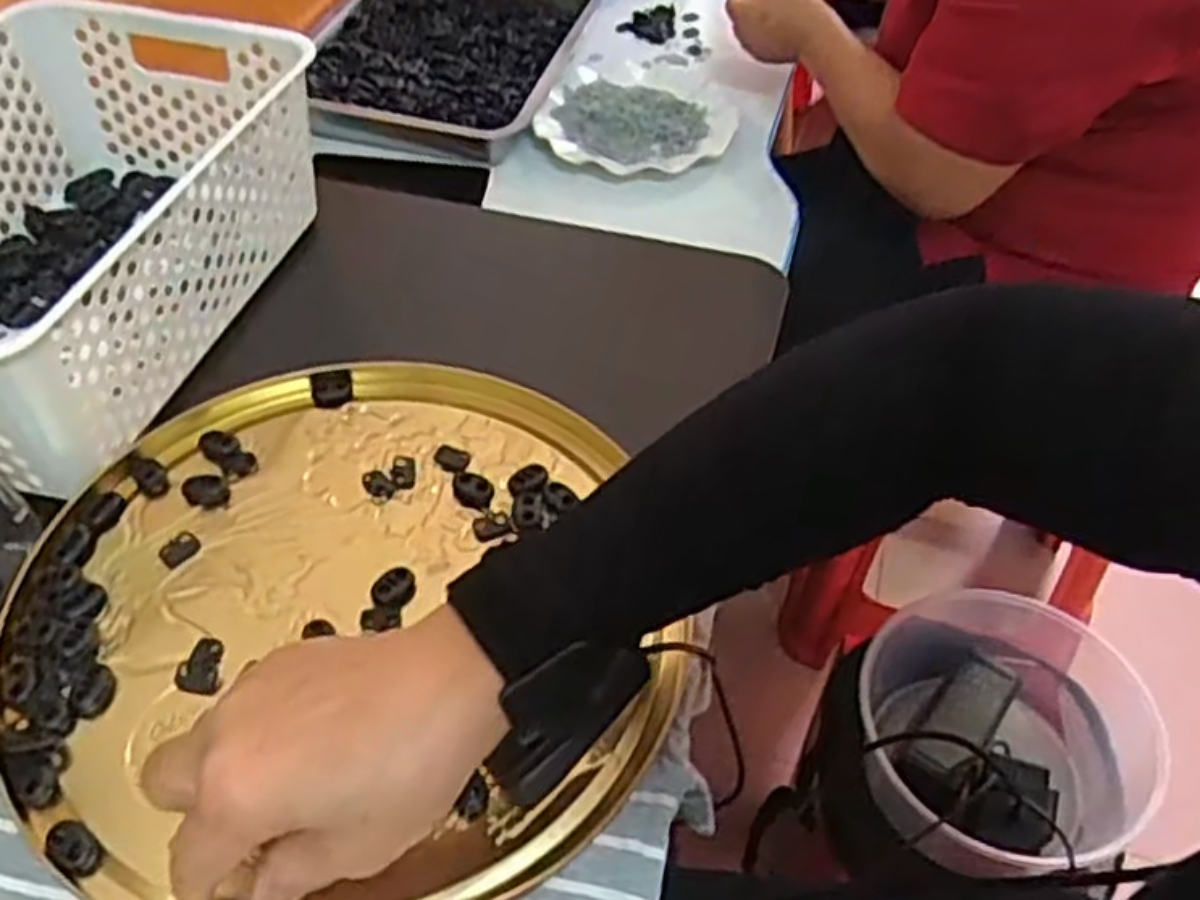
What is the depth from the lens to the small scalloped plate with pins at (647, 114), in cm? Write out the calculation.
Edges: (534, 116), (737, 130)
True span across the line of sight ≈ 18.6 cm
Span in the image = √((737 − 534)² + (130 − 116)²) = 203 px
Focal length ≈ 1030 px
Distance from the camera = focal length × true span / span in the image = 1030 × 18.6 / 203 = 94.4 cm
